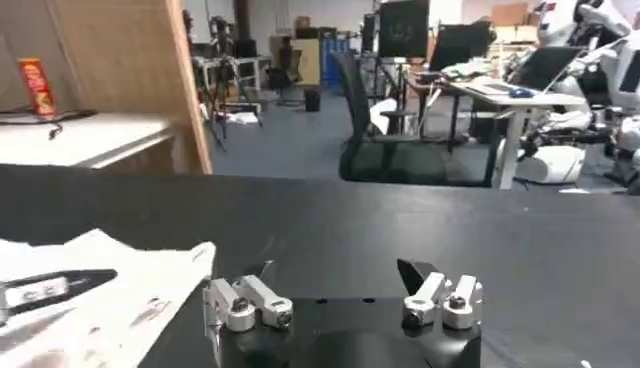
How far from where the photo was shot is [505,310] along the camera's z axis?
0.32 meters

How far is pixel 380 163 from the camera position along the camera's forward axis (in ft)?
5.19

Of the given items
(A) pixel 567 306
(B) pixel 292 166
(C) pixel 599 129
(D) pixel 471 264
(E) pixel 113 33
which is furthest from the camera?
(B) pixel 292 166

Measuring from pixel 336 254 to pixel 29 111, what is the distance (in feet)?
5.67

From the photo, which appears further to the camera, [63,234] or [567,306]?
[63,234]

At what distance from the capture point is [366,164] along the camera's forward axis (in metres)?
1.60

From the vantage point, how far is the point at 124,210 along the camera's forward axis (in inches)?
20.70

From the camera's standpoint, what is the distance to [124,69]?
4.757 feet

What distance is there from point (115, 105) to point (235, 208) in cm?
135.7

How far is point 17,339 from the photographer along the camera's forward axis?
27.2cm

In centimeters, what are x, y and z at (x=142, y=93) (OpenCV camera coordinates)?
(-83.2, -43.7, 149.5)

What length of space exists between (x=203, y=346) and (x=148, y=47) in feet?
4.96

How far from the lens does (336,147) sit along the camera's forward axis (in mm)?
3520

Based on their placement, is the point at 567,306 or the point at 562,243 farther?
the point at 562,243

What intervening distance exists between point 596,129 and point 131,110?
1928 millimetres

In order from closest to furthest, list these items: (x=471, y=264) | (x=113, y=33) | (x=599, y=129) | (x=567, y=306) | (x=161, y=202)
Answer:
(x=567, y=306)
(x=471, y=264)
(x=161, y=202)
(x=599, y=129)
(x=113, y=33)

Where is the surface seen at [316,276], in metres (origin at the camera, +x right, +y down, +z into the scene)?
(-0.007, 0.100, 0.370)

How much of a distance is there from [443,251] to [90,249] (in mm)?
452

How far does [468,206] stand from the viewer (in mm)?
517

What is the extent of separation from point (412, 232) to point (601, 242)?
238mm

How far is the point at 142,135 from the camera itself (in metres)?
1.06

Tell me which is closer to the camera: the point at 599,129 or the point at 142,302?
the point at 142,302

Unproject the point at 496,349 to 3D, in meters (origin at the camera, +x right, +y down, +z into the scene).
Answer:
(0.149, 0.138, 0.276)
